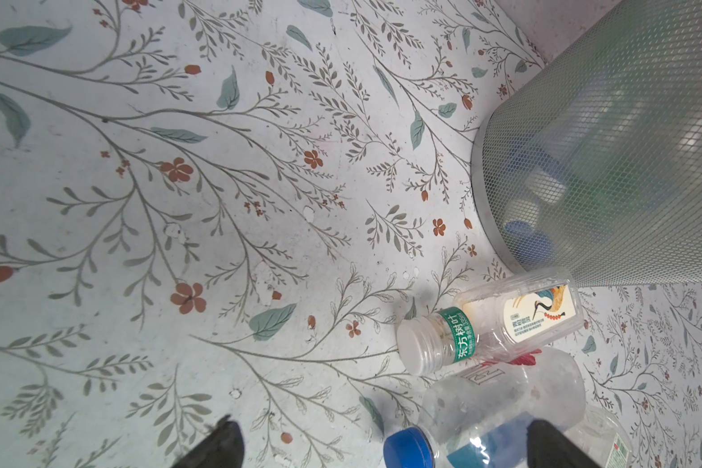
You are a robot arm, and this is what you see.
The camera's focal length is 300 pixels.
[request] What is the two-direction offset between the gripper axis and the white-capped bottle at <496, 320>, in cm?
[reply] 8.4 cm right / 5.0 cm down
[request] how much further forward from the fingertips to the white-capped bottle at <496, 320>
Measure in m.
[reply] 0.126 m
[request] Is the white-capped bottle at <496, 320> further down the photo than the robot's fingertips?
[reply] no
